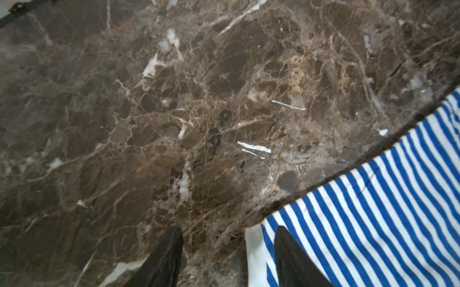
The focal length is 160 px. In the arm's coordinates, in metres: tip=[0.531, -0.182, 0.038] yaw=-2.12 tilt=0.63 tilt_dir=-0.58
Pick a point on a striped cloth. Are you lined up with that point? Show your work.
Striped cloth: pixel (374, 226)
Spot straight below the gripper: (227, 223)
Gap right in the image ~ 0.108 m
Gap up in the image ~ -0.004 m
Image right, in the arm's axes = (cos(yaw), sin(yaw)) = (cos(-2.12), sin(-2.12)) = (-0.522, -0.853)
Image up, in the arm's axes = (-sin(yaw), cos(yaw)) = (0.853, -0.522)
Move = gap right * image right + gap up * image up = 0.108 * (-0.522, -0.853) + (-0.004) * (0.853, -0.522) = (-0.060, -0.090) m
New position = tip + move = (0.531, -0.182) + (-0.060, -0.090) = (0.471, -0.272) m
Length of the move = sqrt((-0.060)**2 + (-0.090)**2) = 0.108 m
Lined up (within 0.02 m)? 0.108 >= 0.02, so no
